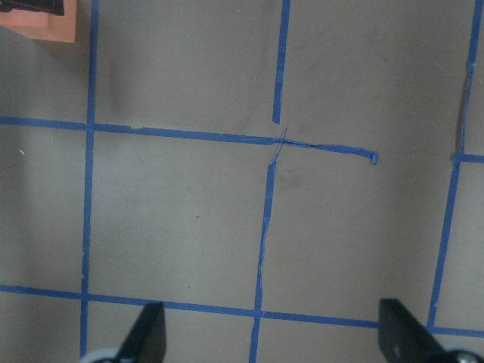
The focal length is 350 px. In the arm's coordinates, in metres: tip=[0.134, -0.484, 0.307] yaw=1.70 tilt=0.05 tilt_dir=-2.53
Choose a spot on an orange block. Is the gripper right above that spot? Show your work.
Orange block: pixel (34, 26)
Spot straight below the gripper: (260, 212)
Gap right in the image ~ -0.252 m
Gap up in the image ~ 0.226 m
Image right, in the arm's axes = (cos(yaw), sin(yaw)) = (cos(1.70), sin(1.70)) = (-0.129, 0.992)
Image up, in the arm's axes = (-sin(yaw), cos(yaw)) = (-0.992, -0.129)
Move = gap right * image right + gap up * image up = -0.252 * (-0.129, 0.992) + 0.226 * (-0.992, -0.129) = (-0.192, -0.279) m
New position = tip + move = (0.134, -0.484) + (-0.192, -0.279) = (-0.058, -0.763) m
Length of the move = sqrt((-0.192)**2 + (-0.279)**2) = 0.339 m
Lined up (within 0.02 m)? 0.339 >= 0.02, so no
